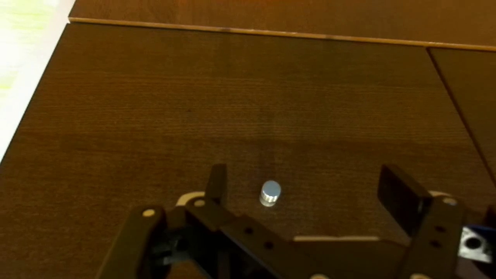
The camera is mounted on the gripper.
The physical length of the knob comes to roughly 2 cm.
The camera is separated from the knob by 18 cm.
